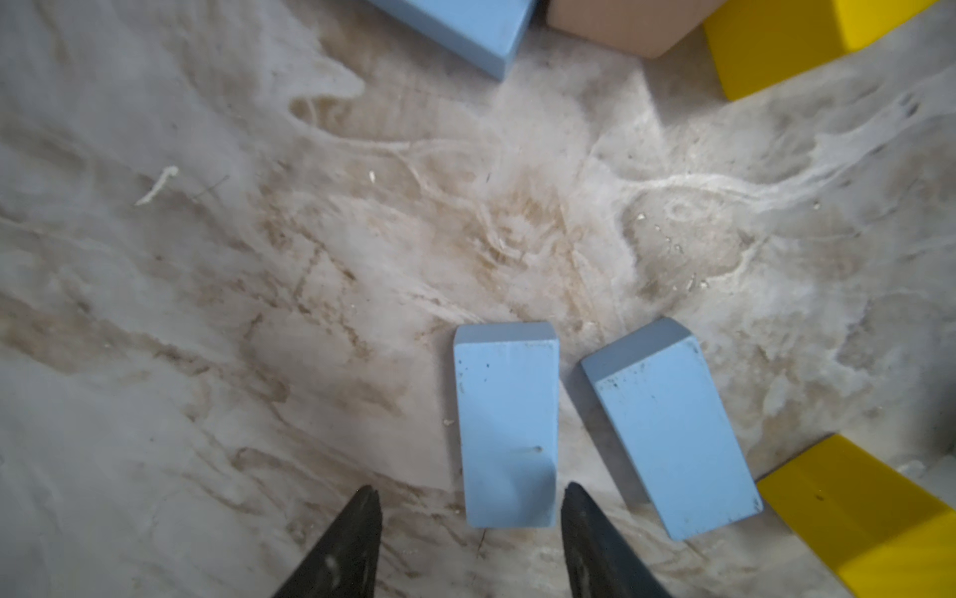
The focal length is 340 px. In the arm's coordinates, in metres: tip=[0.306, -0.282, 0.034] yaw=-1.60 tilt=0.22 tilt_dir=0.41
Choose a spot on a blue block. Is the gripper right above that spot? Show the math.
Blue block: at (506, 425)
Spot straight below the gripper: (475, 475)
Gap right in the picture ≈ 0.009 m
Gap up in the picture ≈ 0.017 m
Picture right, in the arm's axes = (cos(yaw), sin(yaw)) = (cos(-1.60), sin(-1.60)) = (-0.029, -1.000)
Picture up, in the arm's axes = (-sin(yaw), cos(yaw)) = (1.000, -0.029)
Move = gap right × picture right + gap up × picture up = 0.009 × (-0.029, -1.000) + 0.017 × (1.000, -0.029) = (0.017, -0.009) m
New position = tip + move = (0.306, -0.282) + (0.017, -0.009) = (0.323, -0.291) m
Distance to move = √(0.017² + (-0.009)²) = 0.019 m
Lined up (within 0.02 m)? 0.019 < 0.02, so yes
